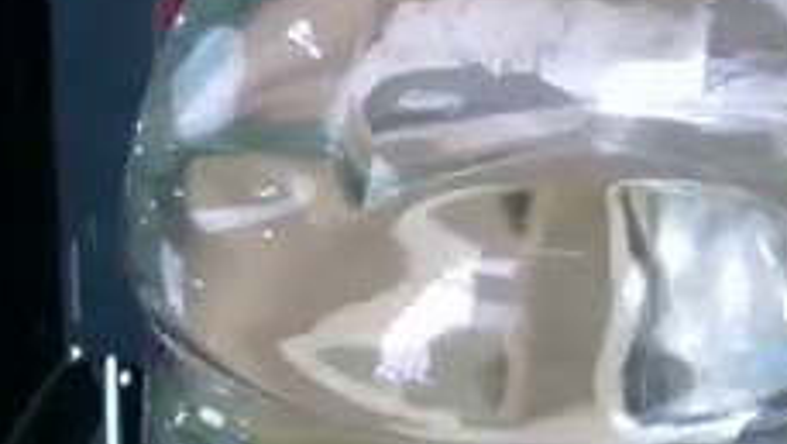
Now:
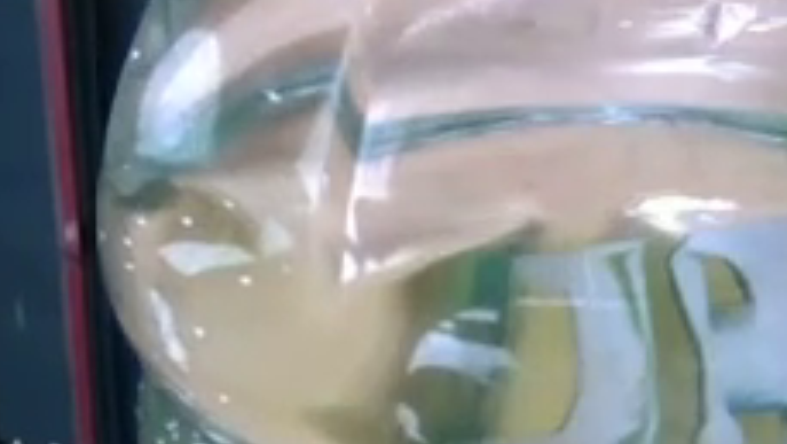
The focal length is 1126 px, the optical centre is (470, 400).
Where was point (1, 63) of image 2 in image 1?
out of view
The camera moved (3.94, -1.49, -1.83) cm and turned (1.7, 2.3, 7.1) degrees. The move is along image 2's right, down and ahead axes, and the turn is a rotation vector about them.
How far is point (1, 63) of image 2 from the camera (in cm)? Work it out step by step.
Same point in image 1: out of view, so can't triangulate
Estimated depth ~ 186.0 cm
